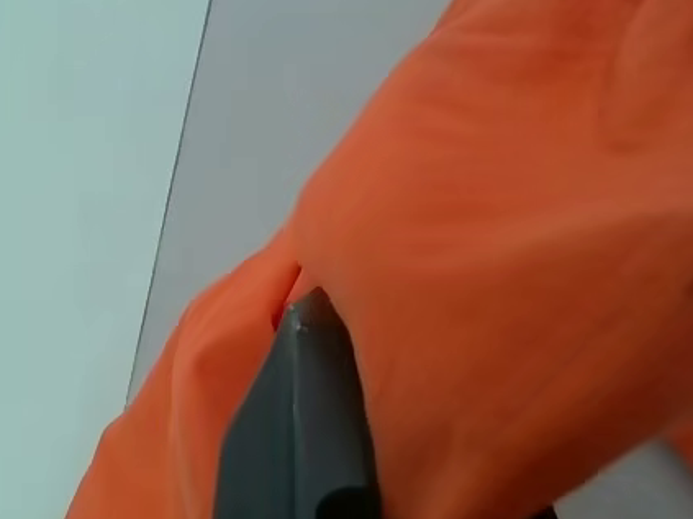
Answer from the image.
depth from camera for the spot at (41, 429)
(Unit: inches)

9.3 in.

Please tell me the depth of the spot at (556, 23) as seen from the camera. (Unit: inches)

It's about 5.1 in away.

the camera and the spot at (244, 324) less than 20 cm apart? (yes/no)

Yes.

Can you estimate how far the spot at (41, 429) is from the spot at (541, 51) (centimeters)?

Roughly 21.6 cm.

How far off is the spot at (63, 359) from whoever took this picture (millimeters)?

Somewhere near 244 mm.

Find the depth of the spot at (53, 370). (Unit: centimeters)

The spot at (53, 370) sits about 24.3 cm away.

